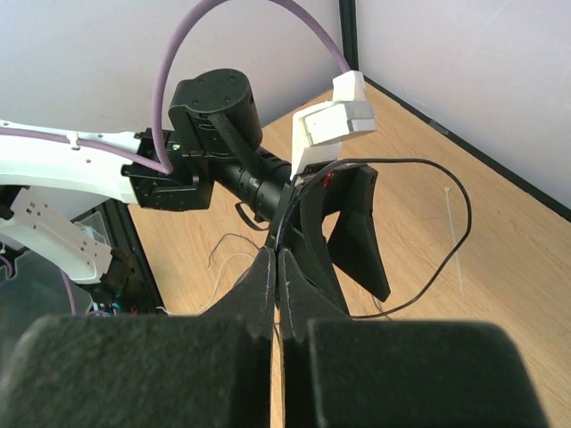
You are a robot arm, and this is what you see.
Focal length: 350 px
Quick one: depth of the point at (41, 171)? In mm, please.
342 mm.
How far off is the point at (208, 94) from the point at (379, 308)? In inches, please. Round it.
18 in.
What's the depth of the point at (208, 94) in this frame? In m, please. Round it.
0.29 m.
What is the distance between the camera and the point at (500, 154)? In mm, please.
719 mm.
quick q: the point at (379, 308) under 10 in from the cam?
No.
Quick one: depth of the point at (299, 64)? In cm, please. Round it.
93 cm.
